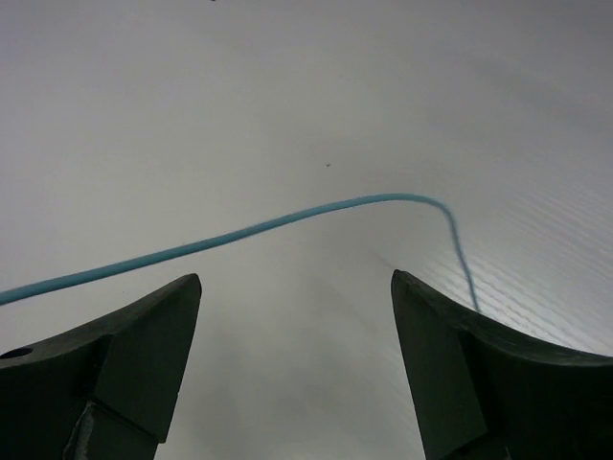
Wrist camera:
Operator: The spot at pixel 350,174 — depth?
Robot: 26.4 centimetres.
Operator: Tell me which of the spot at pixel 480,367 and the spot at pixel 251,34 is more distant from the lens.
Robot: The spot at pixel 251,34.
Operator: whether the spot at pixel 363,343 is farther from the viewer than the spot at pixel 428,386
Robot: Yes.
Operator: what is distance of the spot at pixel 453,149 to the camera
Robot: 25.3 centimetres.
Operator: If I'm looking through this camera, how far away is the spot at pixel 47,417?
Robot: 6.4 centimetres.
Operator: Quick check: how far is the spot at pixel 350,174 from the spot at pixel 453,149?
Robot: 7.1 centimetres.
